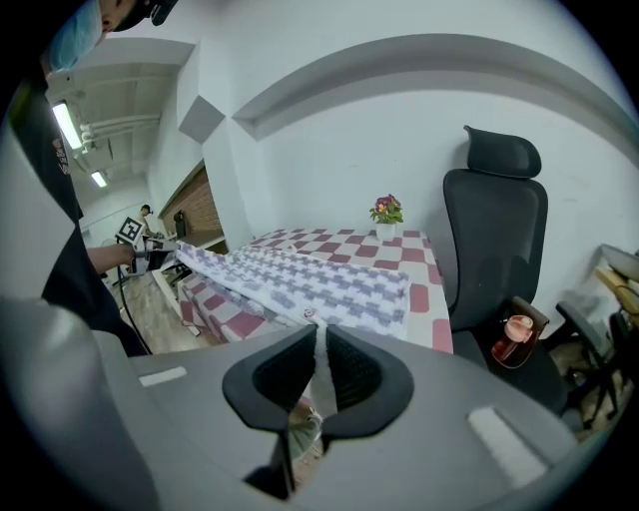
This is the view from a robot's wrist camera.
Of the point at (240, 350) and the small flower pot, which one is farther from the camera? -> The small flower pot.
Estimate how far from the lens the point at (433, 223) is. [inches] -> 21.4 inches.
which is deeper the point at (254, 171) or the point at (385, 239) -> The point at (254, 171).
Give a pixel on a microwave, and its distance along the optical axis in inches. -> The camera can't see the microwave from here.
